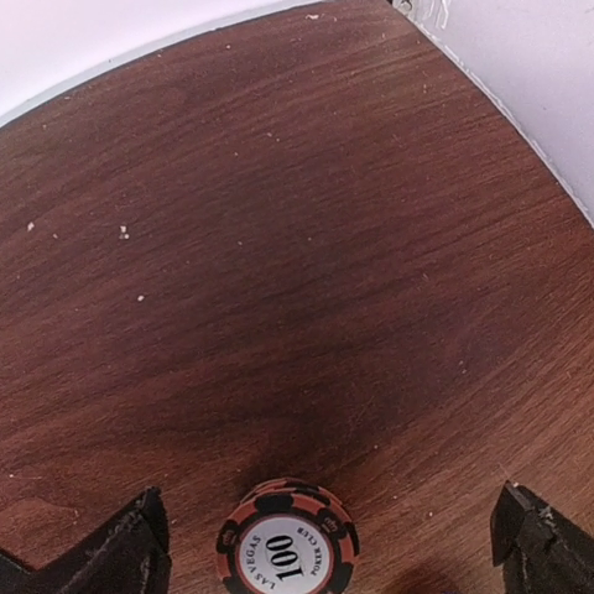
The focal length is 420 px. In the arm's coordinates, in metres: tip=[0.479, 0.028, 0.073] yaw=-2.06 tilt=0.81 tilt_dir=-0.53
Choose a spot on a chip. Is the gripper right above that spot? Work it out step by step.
Chip: pixel (287, 541)
Spot straight below the gripper: (332, 510)
Offset right in the picture: about -0.013 m
Offset up in the picture: about -0.009 m
Picture right, in the arm's axes = (cos(yaw), sin(yaw)) = (cos(-2.06), sin(-2.06)) = (-0.470, -0.883)
Picture up, in the arm's axes = (-sin(yaw), cos(yaw)) = (0.883, -0.470)
Move = offset right * picture right + offset up * picture up = -0.013 * (-0.470, -0.883) + (-0.009) * (0.883, -0.470) = (-0.002, 0.016) m
Goal = tip + move = (0.479, 0.028) + (-0.002, 0.016) = (0.477, 0.044) m
Distance to move = sqrt((-0.002)^2 + 0.016^2) = 0.016 m
Lined up (within 0.02 m)? 0.016 < 0.02, so yes
